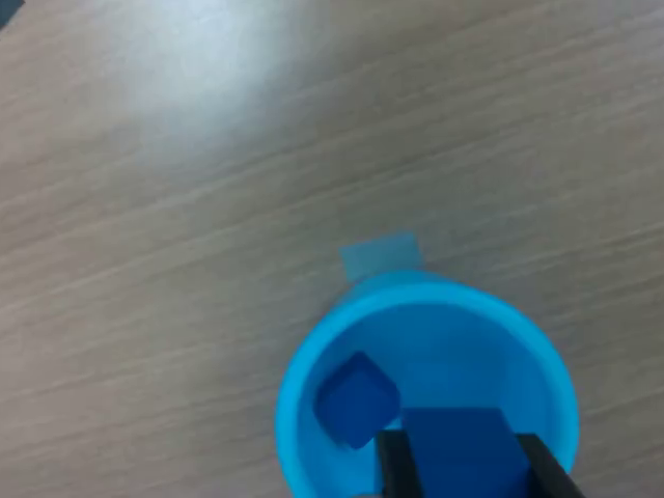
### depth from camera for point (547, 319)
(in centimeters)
Depth: 28.0 cm.

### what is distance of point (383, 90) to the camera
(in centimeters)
Depth: 26.9 cm.

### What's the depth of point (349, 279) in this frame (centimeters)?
I'd estimate 28.1 cm.

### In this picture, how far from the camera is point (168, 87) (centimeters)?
Looks like 27.3 cm.

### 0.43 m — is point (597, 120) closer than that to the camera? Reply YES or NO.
YES

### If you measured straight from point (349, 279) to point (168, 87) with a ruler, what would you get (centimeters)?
11.4 cm

